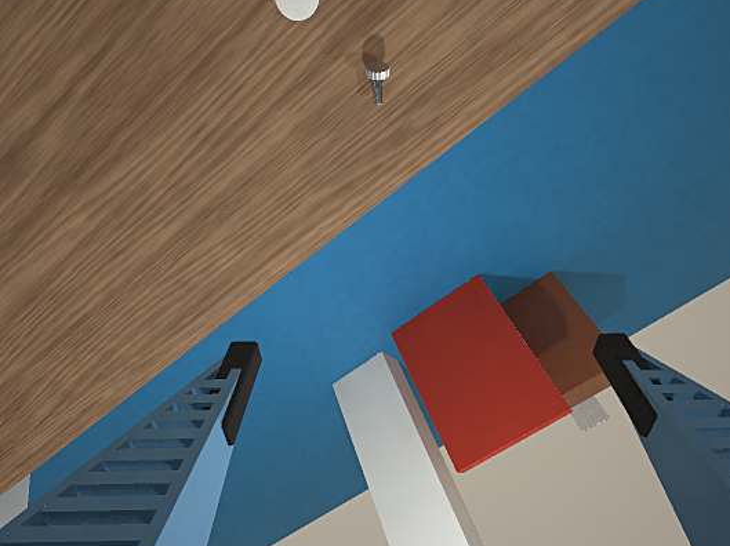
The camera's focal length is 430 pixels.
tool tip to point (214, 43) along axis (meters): 0.255
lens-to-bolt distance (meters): 0.334
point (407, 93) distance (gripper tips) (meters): 0.326
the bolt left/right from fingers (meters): left: 0.016
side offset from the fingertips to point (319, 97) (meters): left: 0.063
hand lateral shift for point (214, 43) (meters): left: 0.127
